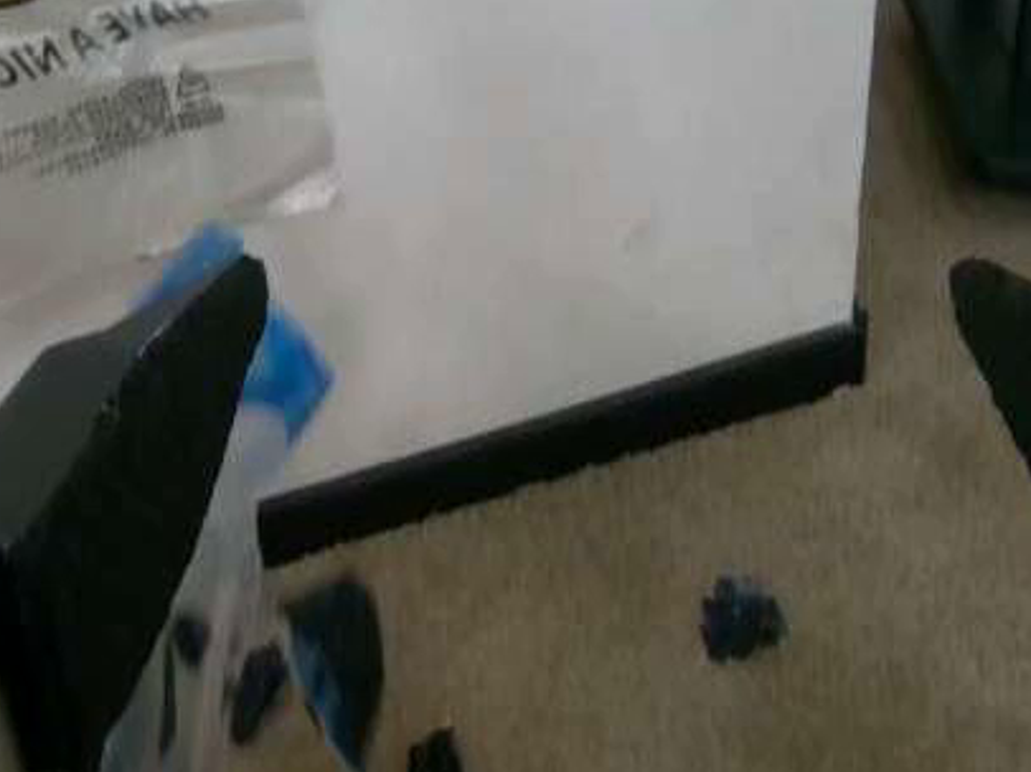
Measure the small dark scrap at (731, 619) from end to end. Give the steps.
Actual span: about 5.5 cm
Edges: (702, 619), (783, 619)
Apparent span = 783 - 702 = 81 px
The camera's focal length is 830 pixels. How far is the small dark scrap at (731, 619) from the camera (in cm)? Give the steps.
Depth = focal length * actual span / apparent span = 830 * 5.5 / 81 = 56.4 cm
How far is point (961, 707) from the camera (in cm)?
51.1
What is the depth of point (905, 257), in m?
0.794
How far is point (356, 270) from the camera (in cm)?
57.6
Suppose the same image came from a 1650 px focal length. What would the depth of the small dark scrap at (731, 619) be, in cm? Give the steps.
Depth = focal length * actual span / apparent span = 1650 * 5.5 / 81 = 112.0 cm
